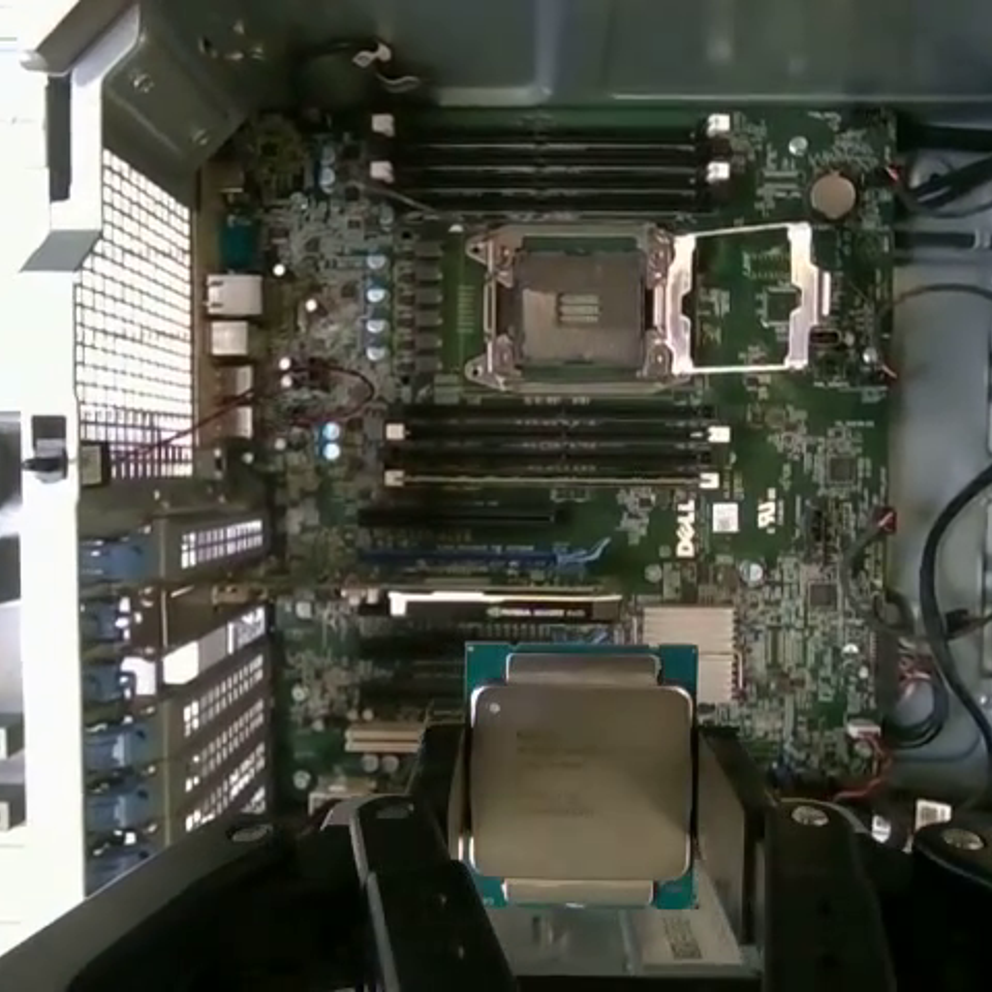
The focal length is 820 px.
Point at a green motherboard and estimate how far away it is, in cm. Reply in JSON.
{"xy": [573, 393], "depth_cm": 37.2}
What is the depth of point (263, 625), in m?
0.373
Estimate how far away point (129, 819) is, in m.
0.265
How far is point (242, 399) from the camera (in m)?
0.363
